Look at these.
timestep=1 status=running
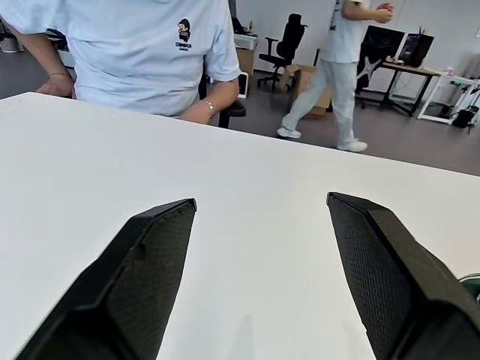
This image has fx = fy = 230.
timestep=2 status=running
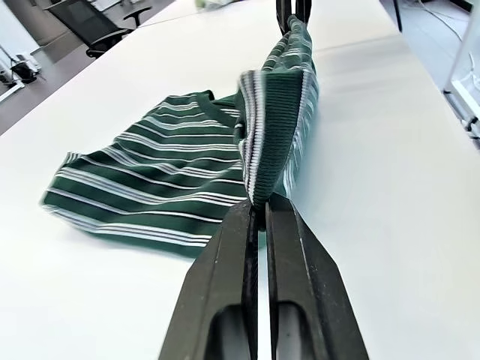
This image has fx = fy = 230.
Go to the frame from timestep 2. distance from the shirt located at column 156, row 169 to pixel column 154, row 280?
Roughly 12.5cm.

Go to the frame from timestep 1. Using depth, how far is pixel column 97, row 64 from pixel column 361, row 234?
About 83.0cm apart.

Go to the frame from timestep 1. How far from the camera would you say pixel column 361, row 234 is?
7.0cm or so.

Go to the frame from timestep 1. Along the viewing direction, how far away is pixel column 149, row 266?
It's about 6.3cm away.

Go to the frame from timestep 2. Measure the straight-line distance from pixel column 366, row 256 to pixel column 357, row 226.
Looks like 2.4cm.

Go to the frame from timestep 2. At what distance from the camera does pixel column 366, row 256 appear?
Somewhere near 15.7cm.

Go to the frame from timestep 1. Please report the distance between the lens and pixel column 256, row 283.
Roughly 19.3cm from the viewpoint.

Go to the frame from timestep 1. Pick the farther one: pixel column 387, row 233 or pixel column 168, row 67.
Looks like pixel column 168, row 67.

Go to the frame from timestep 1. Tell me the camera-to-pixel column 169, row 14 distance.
Close to 61.2cm.

